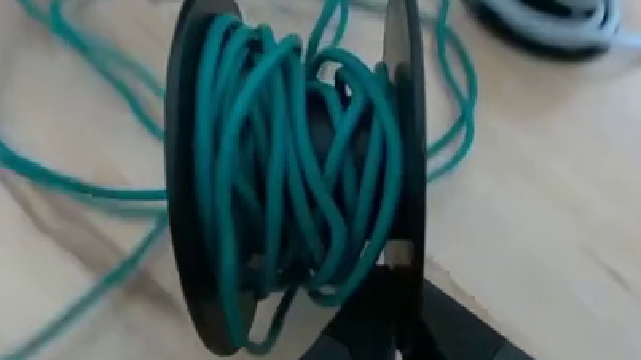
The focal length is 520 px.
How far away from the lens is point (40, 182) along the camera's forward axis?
13.9cm

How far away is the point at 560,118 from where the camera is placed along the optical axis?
0.576ft

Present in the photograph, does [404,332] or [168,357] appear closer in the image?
[404,332]

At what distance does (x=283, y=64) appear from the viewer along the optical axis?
0.316ft

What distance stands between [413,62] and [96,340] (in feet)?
0.307

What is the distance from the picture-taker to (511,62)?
187 mm

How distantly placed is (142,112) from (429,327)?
111 millimetres

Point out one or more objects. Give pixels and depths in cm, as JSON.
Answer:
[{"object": "small black spool", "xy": [292, 153], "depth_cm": 9.2}]

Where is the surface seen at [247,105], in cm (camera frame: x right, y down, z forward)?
(-1.2, -1.3, 9.1)

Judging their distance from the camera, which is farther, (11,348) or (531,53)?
(531,53)

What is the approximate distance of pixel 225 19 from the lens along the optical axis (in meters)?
0.097

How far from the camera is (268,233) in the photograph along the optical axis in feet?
0.303

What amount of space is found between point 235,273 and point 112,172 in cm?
6.8

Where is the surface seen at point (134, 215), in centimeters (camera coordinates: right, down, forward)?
(-4.8, 1.0, 13.7)

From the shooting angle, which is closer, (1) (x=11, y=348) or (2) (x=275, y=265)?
(2) (x=275, y=265)

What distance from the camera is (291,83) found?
0.095 meters

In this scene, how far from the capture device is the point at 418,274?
8.6cm

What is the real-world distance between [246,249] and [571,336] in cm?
9.4
